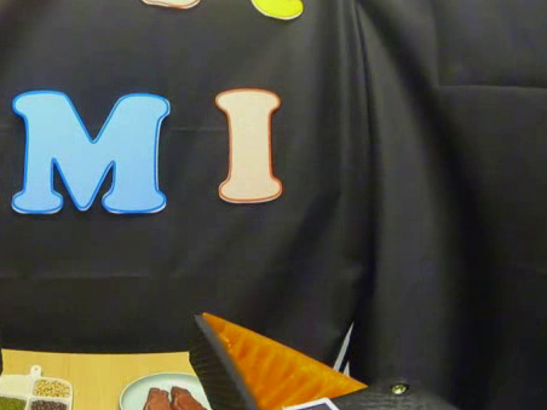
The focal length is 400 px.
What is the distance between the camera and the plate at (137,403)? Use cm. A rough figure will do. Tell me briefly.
It's about 62 cm away.
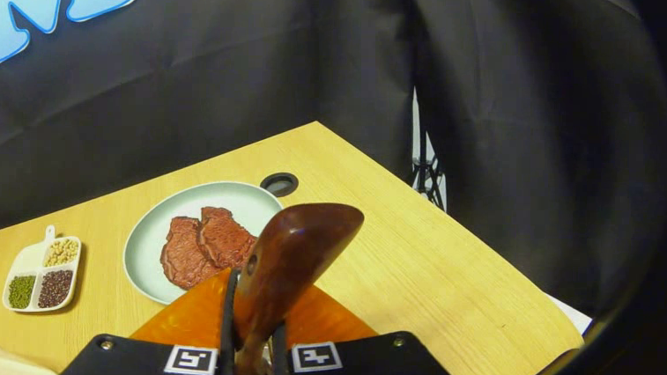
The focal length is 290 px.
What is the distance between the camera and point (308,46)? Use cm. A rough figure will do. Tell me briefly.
It's about 54 cm away.
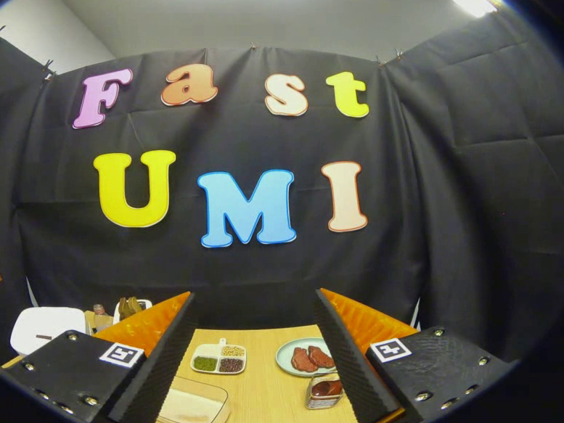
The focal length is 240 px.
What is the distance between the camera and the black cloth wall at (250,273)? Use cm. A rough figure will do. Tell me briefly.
It's about 83 cm away.
